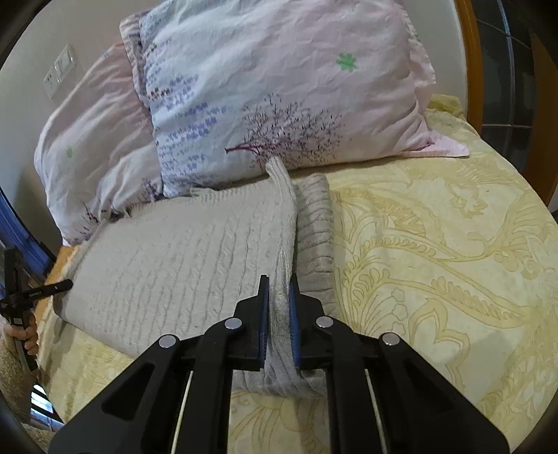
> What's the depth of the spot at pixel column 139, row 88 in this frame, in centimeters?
24.6 cm
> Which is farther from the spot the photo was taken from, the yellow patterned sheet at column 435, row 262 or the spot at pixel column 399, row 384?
the yellow patterned sheet at column 435, row 262
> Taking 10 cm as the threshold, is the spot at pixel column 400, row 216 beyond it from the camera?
yes
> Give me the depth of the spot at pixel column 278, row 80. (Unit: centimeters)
19.1 cm
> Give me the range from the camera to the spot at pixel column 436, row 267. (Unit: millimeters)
135 mm
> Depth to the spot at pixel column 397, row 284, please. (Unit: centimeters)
13.9 cm
